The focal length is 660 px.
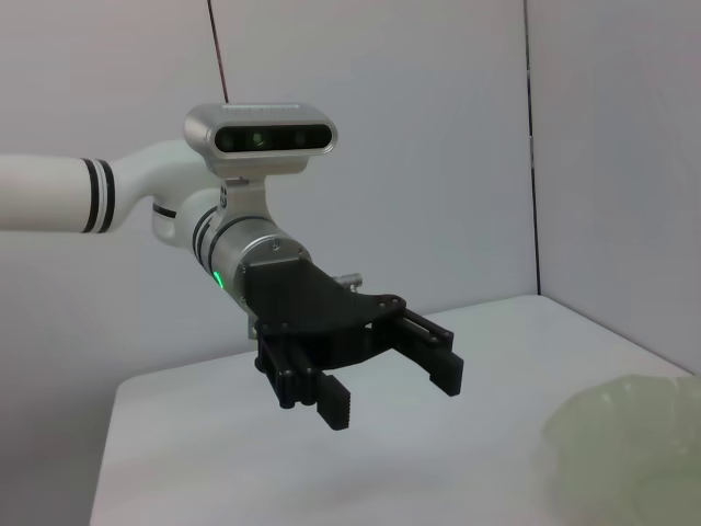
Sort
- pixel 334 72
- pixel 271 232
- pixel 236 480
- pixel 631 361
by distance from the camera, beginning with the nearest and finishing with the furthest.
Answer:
pixel 271 232 < pixel 236 480 < pixel 631 361 < pixel 334 72

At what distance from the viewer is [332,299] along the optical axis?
1.299 feet

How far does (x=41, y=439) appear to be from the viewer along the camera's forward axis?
86.3cm

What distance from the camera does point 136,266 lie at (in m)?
0.834

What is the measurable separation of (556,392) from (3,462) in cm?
69.3

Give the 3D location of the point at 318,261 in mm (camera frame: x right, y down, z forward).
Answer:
(-53, -4, 888)

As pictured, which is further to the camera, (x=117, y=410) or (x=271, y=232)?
(x=117, y=410)

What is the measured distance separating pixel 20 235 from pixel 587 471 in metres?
0.668

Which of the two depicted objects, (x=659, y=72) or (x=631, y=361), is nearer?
(x=659, y=72)

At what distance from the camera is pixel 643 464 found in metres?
0.540

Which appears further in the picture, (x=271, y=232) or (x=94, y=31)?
(x=94, y=31)

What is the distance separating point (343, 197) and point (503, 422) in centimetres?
36.9

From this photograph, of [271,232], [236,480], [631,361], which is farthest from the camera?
[631,361]

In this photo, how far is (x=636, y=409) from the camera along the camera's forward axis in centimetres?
55.8

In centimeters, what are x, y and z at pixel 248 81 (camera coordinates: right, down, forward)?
(-13.2, -22.1, 80.5)

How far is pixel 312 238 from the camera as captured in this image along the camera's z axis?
0.878 meters

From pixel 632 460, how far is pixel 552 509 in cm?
8.4

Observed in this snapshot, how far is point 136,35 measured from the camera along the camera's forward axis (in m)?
0.763

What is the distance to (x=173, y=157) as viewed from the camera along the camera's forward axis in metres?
0.520

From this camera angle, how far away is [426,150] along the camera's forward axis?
0.881m

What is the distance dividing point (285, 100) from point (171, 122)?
139 millimetres

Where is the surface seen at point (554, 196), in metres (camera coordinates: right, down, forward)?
(0.261, -0.090, 0.883)
